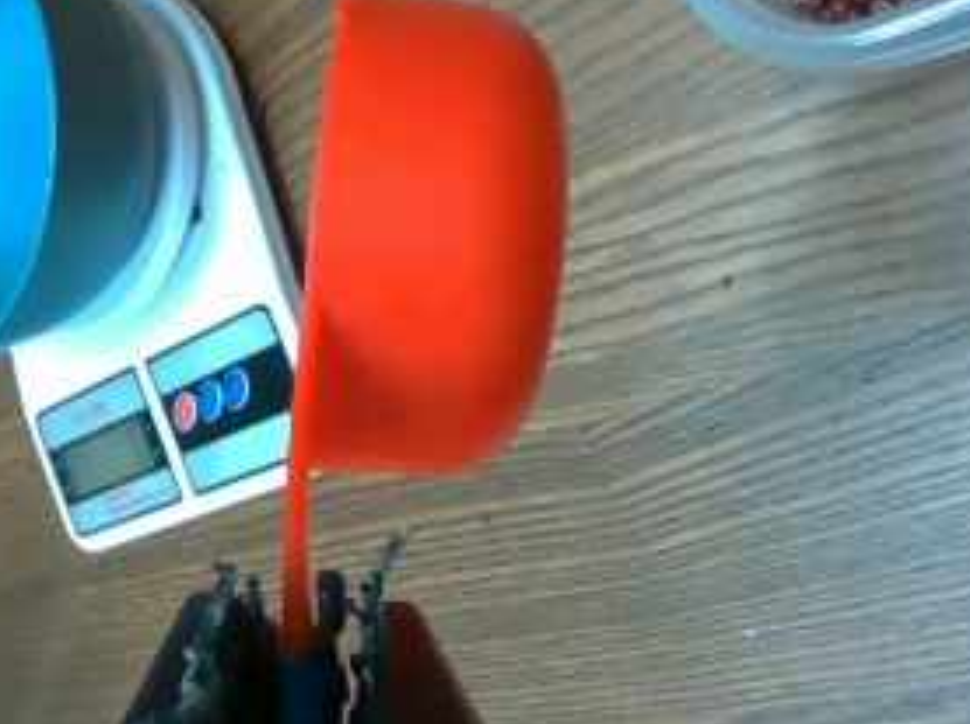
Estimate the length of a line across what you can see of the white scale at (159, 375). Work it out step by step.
True size ≈ 20.9 cm
Edge pixels: (134, 537), (189, 5)
Apparent size = sqrt((189 - 134)^2 + (537 - 5)^2) = 535 px
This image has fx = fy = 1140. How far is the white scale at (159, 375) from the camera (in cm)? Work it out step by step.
Depth = focal length * true size / apparent size = 1140 * 20.9 / 535 = 44.5 cm
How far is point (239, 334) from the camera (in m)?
0.410
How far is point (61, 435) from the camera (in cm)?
47.1
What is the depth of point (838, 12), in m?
0.265
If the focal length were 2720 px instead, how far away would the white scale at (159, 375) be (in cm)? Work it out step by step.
Depth = focal length * true size / apparent size = 2720 * 20.9 / 535 = 106.3 cm
